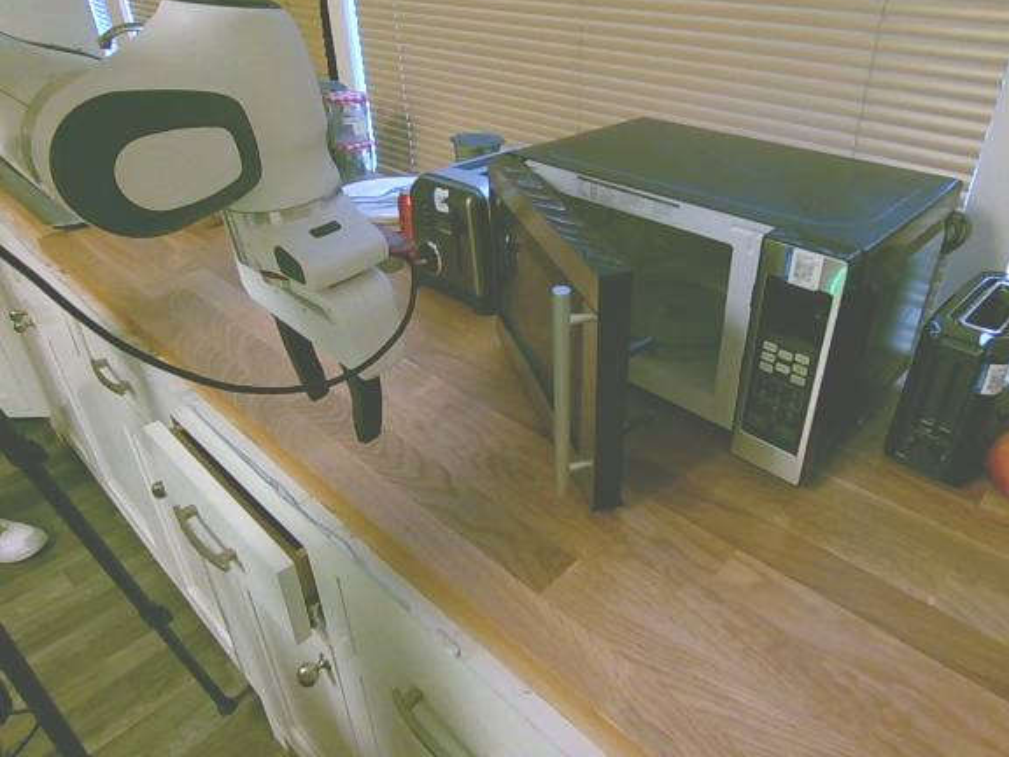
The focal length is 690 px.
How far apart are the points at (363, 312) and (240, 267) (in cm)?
18.4
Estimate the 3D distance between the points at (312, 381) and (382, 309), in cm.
18.7
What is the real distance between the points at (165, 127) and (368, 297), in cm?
15.9
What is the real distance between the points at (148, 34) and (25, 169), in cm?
11.4
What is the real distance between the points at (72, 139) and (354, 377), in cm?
24.3
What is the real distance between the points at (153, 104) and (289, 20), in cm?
10.9
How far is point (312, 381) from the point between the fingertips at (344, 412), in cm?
4.4
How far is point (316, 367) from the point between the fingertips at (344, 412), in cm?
5.0
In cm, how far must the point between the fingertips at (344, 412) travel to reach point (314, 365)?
5.2
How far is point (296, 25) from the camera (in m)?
0.447
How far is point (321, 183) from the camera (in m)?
0.483
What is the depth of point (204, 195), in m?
0.412
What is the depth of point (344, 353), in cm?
51.0
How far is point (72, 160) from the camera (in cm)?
36.9
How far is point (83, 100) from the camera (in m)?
0.370
